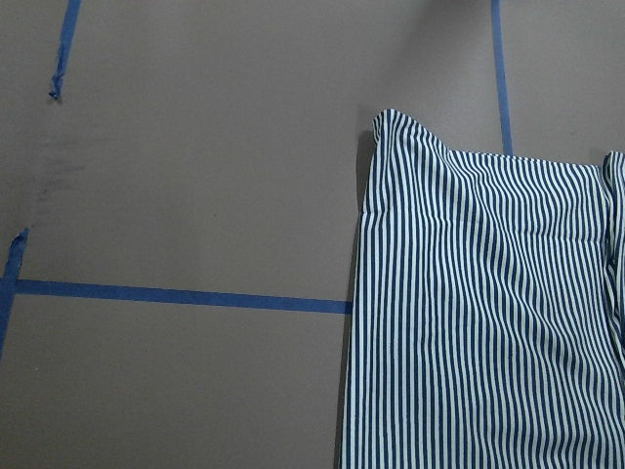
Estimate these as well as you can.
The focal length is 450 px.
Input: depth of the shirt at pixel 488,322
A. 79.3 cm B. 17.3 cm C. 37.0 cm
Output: C
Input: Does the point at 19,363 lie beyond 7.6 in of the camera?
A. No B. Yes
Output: B
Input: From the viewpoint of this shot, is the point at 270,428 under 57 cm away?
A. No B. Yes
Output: B
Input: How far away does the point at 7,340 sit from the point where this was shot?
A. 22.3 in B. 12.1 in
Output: B
